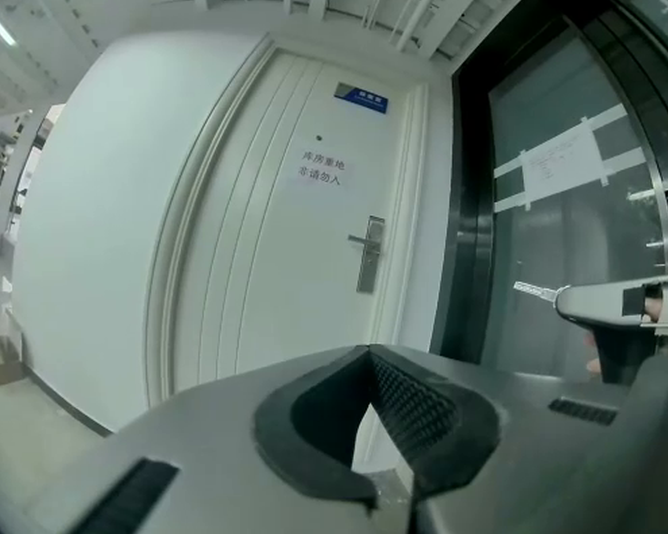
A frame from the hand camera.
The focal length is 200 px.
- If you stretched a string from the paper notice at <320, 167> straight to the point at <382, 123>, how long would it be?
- Roughly 42.8cm.
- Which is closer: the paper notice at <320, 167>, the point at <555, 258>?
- The point at <555, 258>.
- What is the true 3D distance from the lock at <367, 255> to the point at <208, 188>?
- Roughly 75.4cm.
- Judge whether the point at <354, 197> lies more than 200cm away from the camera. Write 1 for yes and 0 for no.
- 0
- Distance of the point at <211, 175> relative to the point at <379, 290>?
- Roughly 89.3cm.
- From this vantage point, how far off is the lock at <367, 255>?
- Roughly 85.2cm.
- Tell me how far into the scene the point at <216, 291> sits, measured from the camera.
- Roughly 80.0cm.
